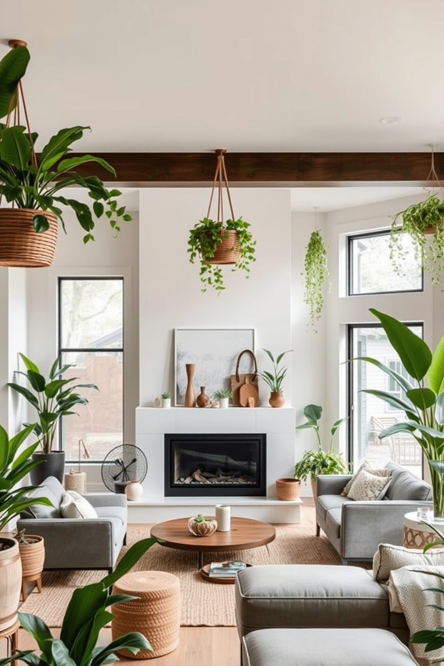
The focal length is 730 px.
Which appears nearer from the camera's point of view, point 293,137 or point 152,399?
point 293,137

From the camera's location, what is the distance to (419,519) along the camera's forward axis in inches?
162

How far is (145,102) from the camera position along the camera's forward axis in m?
4.17

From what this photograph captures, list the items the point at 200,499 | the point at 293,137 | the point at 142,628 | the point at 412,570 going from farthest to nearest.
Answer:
the point at 200,499
the point at 293,137
the point at 142,628
the point at 412,570

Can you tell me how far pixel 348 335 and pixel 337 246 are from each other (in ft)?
3.27

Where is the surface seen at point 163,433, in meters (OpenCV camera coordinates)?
(-0.58, 1.00, 7.16)

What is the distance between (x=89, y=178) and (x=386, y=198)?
18.3ft

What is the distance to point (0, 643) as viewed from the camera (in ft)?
13.5

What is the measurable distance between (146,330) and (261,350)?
46.8 inches

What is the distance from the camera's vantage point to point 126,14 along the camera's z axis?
3.08 m

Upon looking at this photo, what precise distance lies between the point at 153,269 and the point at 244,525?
278cm

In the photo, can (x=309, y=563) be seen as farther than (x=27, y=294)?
No

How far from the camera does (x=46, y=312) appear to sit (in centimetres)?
805

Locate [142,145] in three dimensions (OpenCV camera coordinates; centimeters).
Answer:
(-55, -130, 506)

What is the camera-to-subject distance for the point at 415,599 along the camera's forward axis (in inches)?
122

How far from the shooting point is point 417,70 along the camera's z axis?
3.72 meters

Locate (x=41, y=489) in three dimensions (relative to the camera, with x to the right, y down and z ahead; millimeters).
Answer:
(-1345, 1165, 5393)

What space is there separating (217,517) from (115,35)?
148 inches

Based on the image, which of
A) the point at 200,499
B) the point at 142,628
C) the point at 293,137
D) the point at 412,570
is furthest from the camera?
the point at 200,499

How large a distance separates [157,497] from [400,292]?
3201 mm

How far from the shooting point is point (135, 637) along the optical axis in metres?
2.31

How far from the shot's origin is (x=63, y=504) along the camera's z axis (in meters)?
5.30

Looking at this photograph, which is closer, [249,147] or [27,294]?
[249,147]
